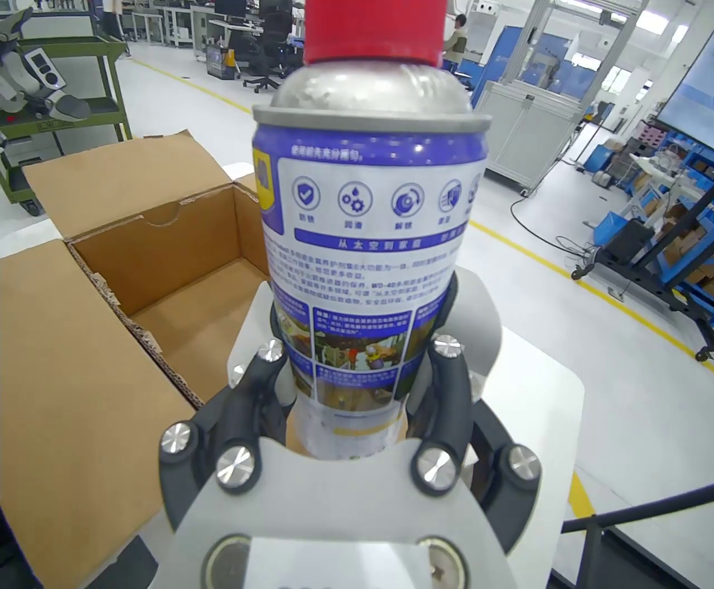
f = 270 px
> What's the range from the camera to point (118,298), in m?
0.368 meters.
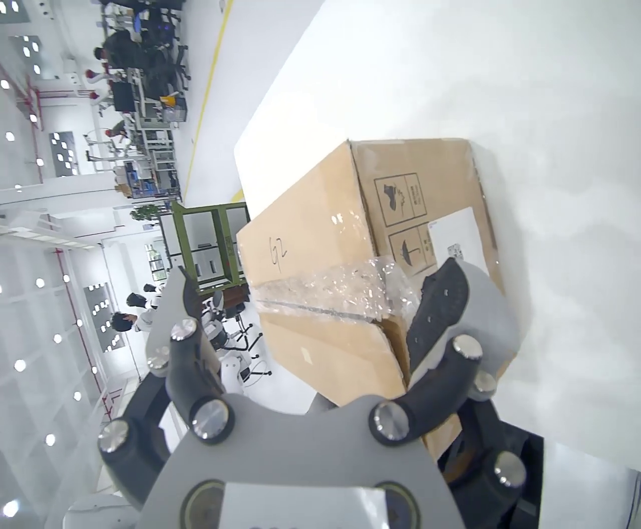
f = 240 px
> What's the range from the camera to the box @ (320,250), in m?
0.212 meters.
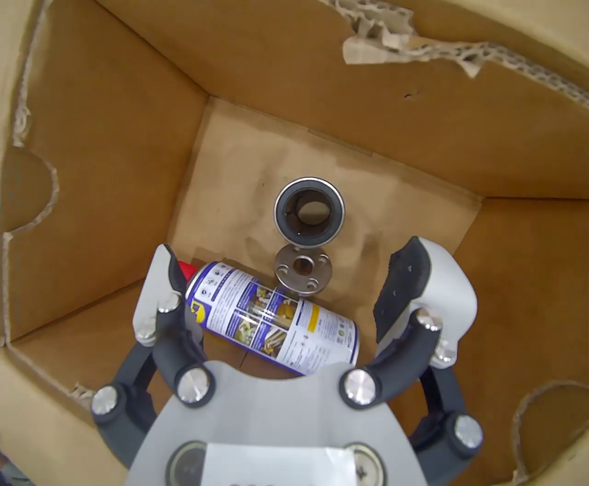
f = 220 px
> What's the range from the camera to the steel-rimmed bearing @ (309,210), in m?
0.212 meters.
